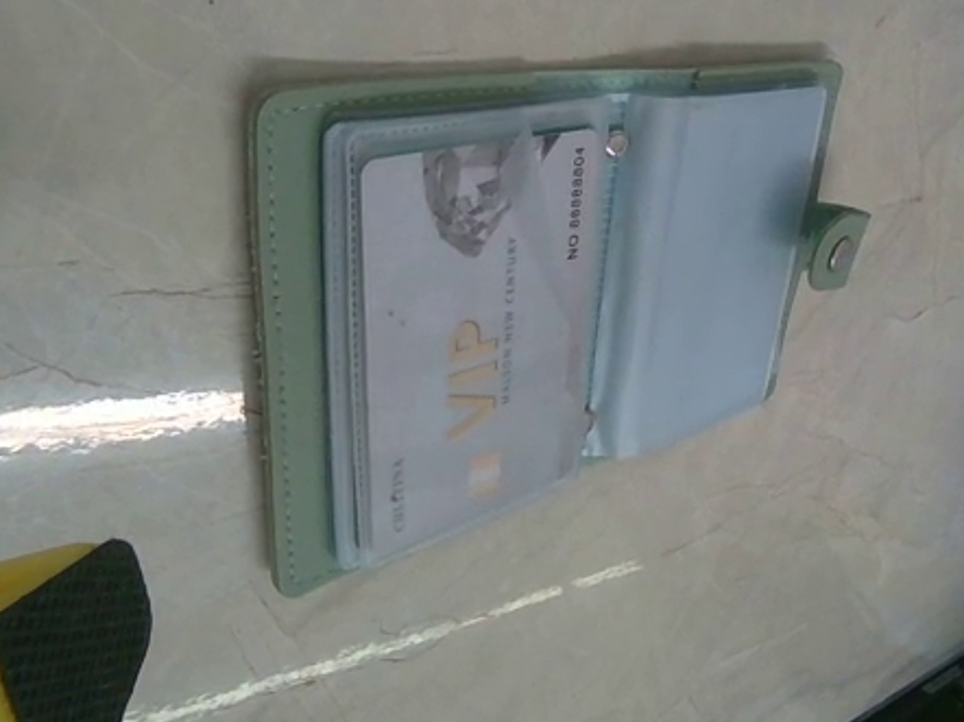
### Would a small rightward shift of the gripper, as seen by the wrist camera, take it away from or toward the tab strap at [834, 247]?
Toward.

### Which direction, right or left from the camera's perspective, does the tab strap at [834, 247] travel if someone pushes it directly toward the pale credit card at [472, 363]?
Left.

